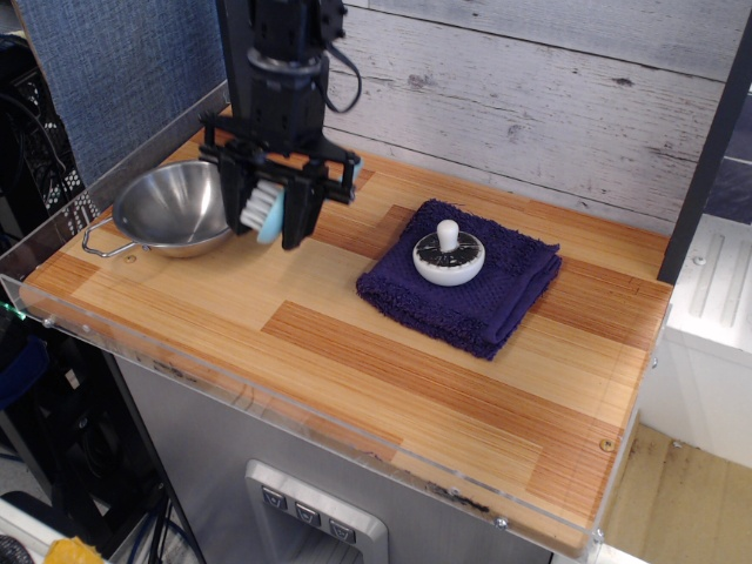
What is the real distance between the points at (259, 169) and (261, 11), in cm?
9.2
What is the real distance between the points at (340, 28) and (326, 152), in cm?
7.0
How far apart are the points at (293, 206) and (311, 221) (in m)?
0.030
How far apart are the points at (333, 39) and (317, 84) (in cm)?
2.8
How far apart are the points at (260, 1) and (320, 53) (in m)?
0.047
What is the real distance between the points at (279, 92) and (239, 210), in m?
0.082
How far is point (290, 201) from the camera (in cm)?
41.8
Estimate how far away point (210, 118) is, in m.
0.425
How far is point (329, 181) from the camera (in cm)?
41.7
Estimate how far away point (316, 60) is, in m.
0.400
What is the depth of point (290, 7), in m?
0.370
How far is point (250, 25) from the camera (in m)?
0.392
